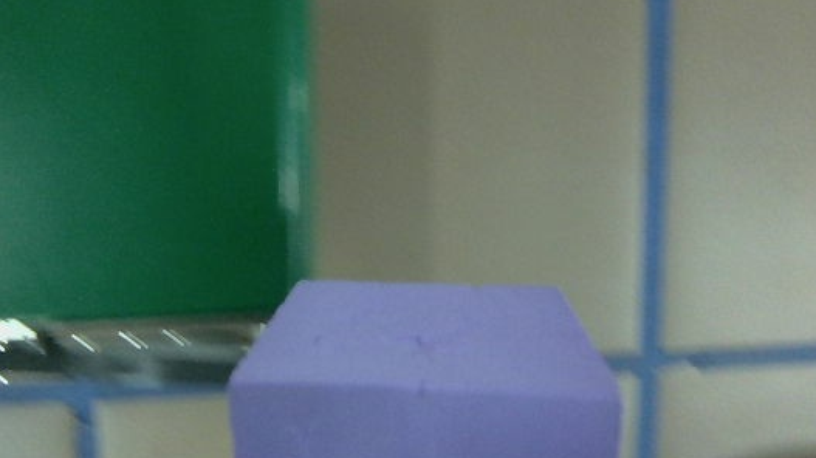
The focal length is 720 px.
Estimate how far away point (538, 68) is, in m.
0.289
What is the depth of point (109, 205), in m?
0.222
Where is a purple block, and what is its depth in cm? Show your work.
Pixel: (425, 443)
Endpoints: (233, 435), (618, 435)
Apparent size = 618 − 233 = 385 px
Physical size ≈ 6.0 cm
Depth = focal length × physical size / apparent size = 720 × 6.0 / 385 = 11.2 cm
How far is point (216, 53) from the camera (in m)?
0.216
